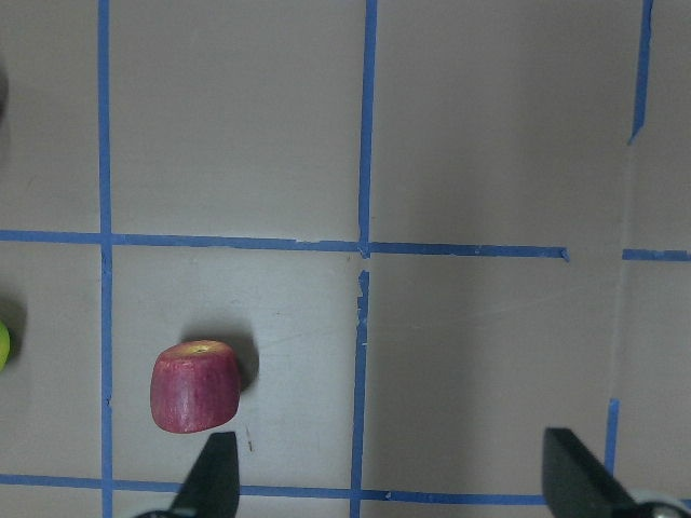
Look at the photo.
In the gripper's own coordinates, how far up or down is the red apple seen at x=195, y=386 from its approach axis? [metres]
Go 0.072 m down.

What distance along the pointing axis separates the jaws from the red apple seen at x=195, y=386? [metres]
Roughly 0.238 m.

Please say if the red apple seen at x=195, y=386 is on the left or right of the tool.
Left, as far as I can tell.

